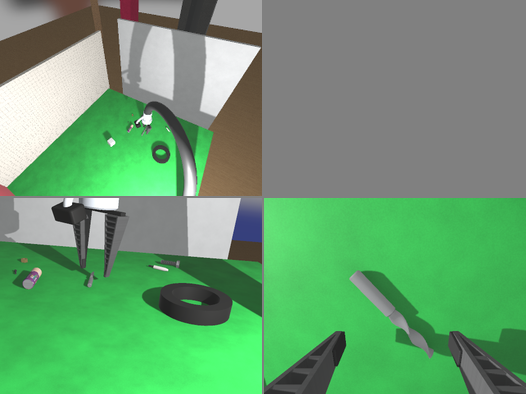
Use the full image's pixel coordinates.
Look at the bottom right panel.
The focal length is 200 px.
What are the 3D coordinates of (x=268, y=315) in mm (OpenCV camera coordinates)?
(-81, 12, 124)

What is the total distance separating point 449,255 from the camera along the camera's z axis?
0.112 metres

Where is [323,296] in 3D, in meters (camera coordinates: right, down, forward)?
(-0.044, 0.001, 0.120)

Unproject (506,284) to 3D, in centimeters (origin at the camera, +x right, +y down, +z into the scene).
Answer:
(6.6, -0.7, 11.7)

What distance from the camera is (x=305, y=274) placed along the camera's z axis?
0.380 feet

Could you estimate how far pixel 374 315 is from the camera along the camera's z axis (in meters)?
0.123

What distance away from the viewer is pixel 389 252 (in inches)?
4.40

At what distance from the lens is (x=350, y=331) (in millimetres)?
127

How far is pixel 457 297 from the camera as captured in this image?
0.392 feet

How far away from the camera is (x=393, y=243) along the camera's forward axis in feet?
0.362

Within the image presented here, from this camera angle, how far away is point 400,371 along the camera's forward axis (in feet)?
0.447

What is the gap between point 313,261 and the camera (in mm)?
113
